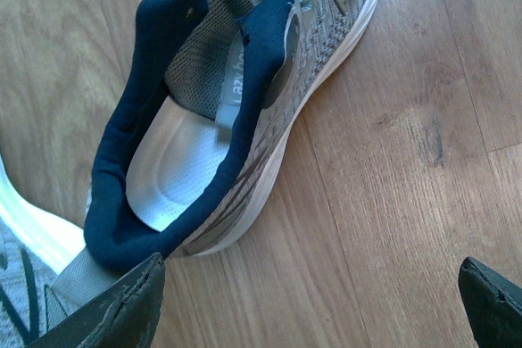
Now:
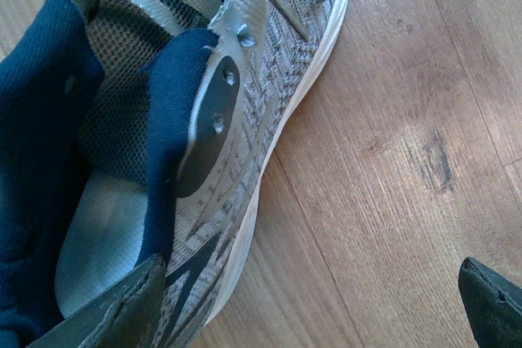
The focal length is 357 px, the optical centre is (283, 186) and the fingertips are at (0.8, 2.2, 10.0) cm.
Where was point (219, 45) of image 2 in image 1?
[294, 4]
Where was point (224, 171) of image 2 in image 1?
[283, 97]
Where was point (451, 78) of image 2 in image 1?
[452, 75]
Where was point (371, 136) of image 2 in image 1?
[382, 112]
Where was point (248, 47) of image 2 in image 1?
[305, 11]
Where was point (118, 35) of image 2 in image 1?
out of view
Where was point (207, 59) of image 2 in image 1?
[289, 11]
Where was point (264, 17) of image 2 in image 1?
out of view
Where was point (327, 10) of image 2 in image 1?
[360, 3]
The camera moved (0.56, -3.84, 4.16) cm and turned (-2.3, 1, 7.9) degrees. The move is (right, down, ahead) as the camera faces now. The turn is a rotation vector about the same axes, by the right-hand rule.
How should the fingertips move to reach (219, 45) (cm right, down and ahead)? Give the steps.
Same point in image 1: (294, 4)
Lens distortion: small
Without the rotation = (294, 4) rotated by (2.3, -1, -7.9) degrees = (261, -14)
Disparity in y = -14 - 45 = -59 px
Pixels from centre = -14 - 186 = -200 px
Depth = (focal length * move down - pixels from centre * move ahead) / disparity = (357 * (-3.84) - (-200) * 4.16) / (-59) = (-1370.88 - (-832)) / (-59) = -538.88 / (-59) = 9.1 cm
Right of the camera = (x - centre x) * depth / focal length = (219 - 283) * 9.1 / 357 = -1.6 cm
Down from the camera = (y - centre y) * depth / focal length = (45 - 186) * 9.1 / 357 = -3.6 cm
Offset = (right, down, depth) - fingertips = (-1.6, -3.6, 9.1) - (0.8, 2.2, 10.0) = (-2.4, -5.8, -0.9) cm
Would closing now pinch that exact spot? no
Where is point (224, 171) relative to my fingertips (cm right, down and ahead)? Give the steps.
Same point in image 1: (283, 97)
Lens distortion: small
Without the rotation = (283, 97) rotated by (2.3, -1, -7.9) degrees = (263, 83)
Disparity in y = 83 - 171 = -88 px
Pixels from centre = 83 - 186 = -103 px
Depth = (focal length * move down - pixels from centre * move ahead) / disparity = (357 * (-3.84) - (-103) * 4.16) / (-88) = (-1370.88 - (-428.48)) / (-88) = -942.4 / (-88) = 10.7 cm
Right of the camera = (x - centre x) * depth / focal length = (224 - 283) * 10.7 / 357 = -1.8 cm
Down from the camera = (y - centre y) * depth / focal length = (171 - 186) * 10.7 / 357 = -0.4 cm
Offset = (right, down, depth) - fingertips = (-1.8, -0.4, 10.7) - (0.8, 2.2, 10.0) = (-2.6, -2.6, 0.7) cm
Would closing now pinch that exact spot? no
